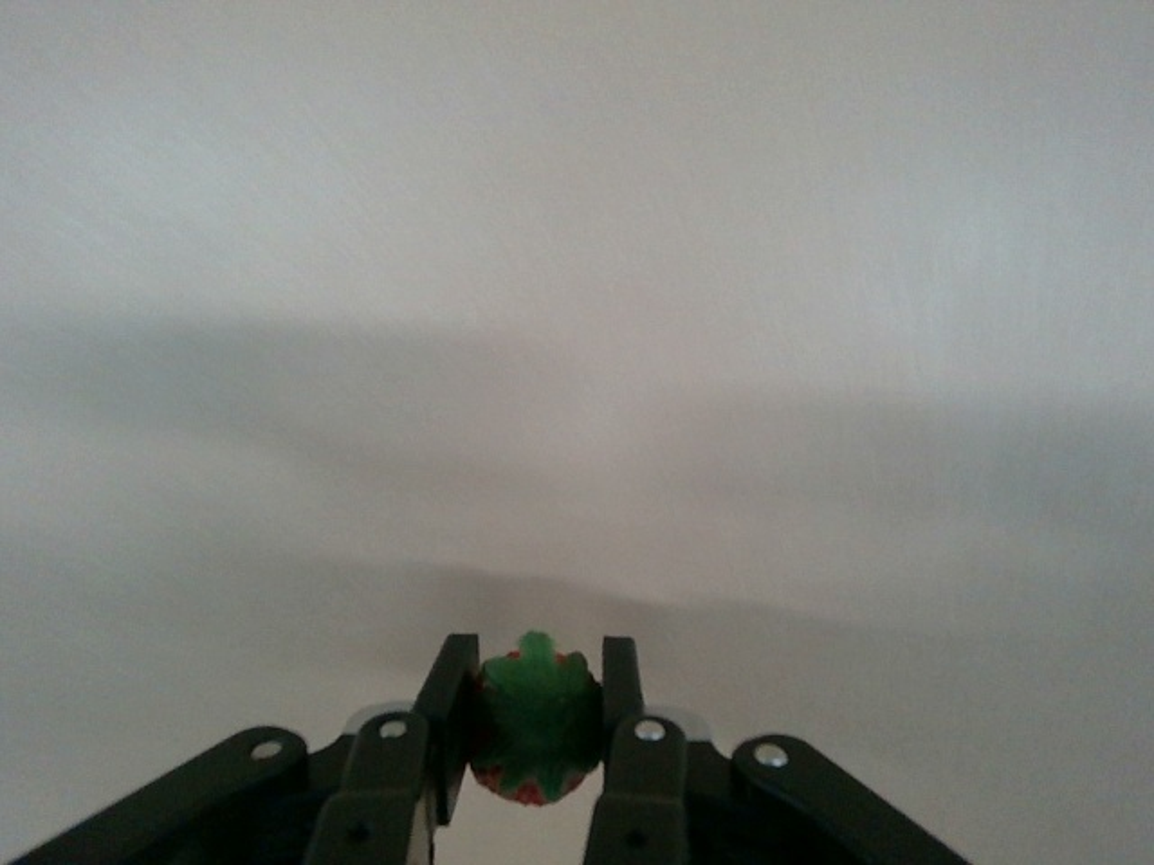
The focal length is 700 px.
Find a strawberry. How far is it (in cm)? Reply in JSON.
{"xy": [534, 728], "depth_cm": 13.6}
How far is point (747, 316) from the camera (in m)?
0.184
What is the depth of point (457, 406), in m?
0.192
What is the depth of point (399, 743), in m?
0.114
